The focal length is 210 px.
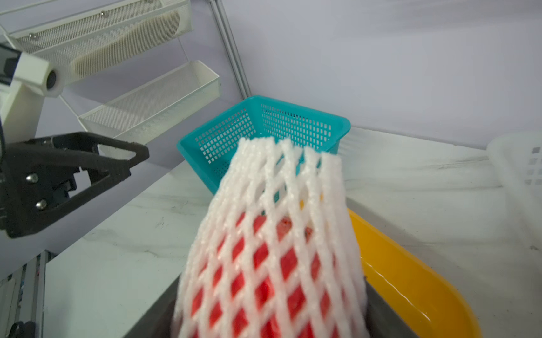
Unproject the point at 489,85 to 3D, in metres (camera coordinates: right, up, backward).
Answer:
(0.357, 0.129, -0.353)

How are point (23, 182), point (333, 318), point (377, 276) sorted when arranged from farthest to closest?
1. point (377, 276)
2. point (23, 182)
3. point (333, 318)

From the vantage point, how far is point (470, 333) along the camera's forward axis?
18.9 centimetres

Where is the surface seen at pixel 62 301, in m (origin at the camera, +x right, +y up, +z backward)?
(-0.401, -0.237, -0.411)

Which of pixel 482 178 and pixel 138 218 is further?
pixel 138 218

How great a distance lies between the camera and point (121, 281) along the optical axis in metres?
0.406

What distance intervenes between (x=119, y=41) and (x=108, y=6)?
0.435 feet

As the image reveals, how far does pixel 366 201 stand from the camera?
0.383 metres

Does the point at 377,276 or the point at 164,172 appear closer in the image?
the point at 377,276

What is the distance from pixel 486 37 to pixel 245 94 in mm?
652

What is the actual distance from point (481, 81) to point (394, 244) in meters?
0.316

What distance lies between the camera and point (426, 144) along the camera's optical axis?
0.436m

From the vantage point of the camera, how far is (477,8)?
31.2cm

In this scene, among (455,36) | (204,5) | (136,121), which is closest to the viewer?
(455,36)

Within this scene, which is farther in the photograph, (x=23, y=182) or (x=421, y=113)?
(x=421, y=113)

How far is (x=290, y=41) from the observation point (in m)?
0.564

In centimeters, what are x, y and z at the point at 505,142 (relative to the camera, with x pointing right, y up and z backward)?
(28.3, 3.0, -26.3)

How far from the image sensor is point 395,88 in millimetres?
453

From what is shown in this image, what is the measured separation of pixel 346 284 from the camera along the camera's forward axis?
6.8 centimetres

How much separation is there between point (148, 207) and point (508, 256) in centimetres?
66.8

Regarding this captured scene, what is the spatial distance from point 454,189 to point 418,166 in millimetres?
67

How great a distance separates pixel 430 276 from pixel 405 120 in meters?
0.351

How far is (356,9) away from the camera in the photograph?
41.8 cm
